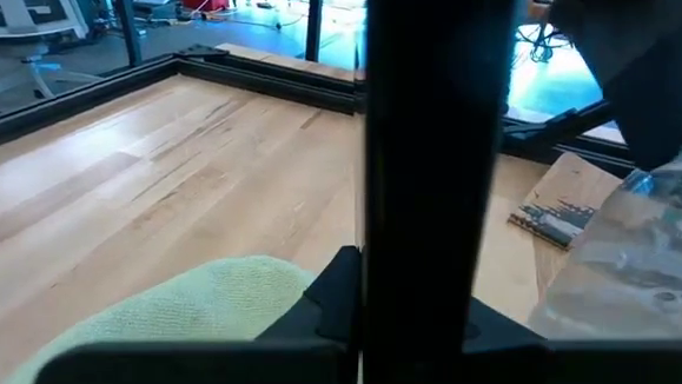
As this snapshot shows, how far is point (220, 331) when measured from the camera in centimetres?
22.3

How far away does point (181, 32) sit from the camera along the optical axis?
134.96 inches

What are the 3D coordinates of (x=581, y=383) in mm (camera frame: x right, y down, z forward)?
(22, 18, 35)

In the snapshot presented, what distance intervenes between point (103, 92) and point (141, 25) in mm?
3661

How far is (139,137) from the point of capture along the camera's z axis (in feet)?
1.34

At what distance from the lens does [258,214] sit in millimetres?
323

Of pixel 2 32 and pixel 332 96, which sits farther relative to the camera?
pixel 2 32

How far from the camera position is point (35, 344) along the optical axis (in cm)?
20.9

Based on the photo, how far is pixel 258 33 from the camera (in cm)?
361.3

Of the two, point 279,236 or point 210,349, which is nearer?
point 210,349

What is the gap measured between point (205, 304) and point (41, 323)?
0.304ft

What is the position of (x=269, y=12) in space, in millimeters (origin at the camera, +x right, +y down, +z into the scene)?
(-732, -1820, 3896)

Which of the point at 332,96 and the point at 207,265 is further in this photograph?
the point at 332,96

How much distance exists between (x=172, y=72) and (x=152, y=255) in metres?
0.38

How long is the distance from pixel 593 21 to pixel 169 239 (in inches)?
11.18

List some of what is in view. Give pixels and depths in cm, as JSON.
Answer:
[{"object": "black phone", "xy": [439, 163], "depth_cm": 5.0}]

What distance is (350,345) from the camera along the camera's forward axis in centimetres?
5.9

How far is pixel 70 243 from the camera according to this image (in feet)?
0.90
